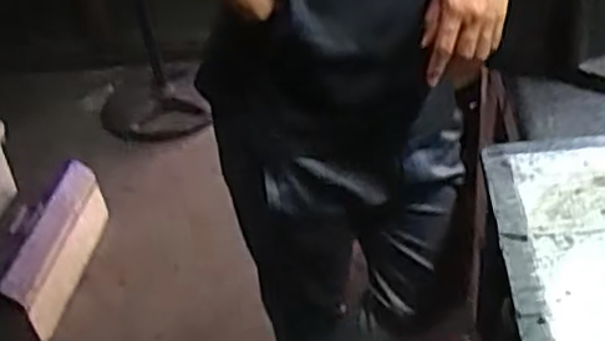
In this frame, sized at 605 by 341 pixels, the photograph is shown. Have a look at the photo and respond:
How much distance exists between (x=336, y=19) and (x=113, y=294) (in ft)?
4.404

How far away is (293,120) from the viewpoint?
1072 millimetres

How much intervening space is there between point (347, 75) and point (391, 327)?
0.546m

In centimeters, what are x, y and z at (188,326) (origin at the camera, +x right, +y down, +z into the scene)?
(-29.6, 41.1, 212.8)

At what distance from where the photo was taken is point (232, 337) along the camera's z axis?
214.0 cm

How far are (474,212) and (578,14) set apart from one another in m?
0.617

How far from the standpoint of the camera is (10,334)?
1946 mm

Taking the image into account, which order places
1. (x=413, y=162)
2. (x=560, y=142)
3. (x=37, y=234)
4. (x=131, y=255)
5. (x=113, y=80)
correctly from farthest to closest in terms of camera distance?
(x=113, y=80) > (x=131, y=255) > (x=37, y=234) > (x=413, y=162) > (x=560, y=142)

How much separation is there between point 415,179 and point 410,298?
0.247m

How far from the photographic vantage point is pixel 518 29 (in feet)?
3.919

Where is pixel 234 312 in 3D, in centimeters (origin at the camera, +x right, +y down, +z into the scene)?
(-18.3, 39.0, 220.2)

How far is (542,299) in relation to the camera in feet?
2.598

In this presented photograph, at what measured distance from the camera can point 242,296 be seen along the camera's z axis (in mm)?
2256

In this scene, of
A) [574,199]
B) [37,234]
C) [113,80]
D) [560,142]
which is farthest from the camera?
[113,80]

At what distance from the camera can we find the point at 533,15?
1172mm

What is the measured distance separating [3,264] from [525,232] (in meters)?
1.407

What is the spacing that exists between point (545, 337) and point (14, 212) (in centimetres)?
153.2

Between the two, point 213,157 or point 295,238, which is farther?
point 213,157

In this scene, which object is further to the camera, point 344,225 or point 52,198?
point 52,198

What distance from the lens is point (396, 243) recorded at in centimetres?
121.7

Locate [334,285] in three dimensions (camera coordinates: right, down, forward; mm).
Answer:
(52, 188, 1301)

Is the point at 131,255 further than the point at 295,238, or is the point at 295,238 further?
the point at 131,255

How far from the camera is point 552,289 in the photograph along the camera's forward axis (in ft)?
2.641
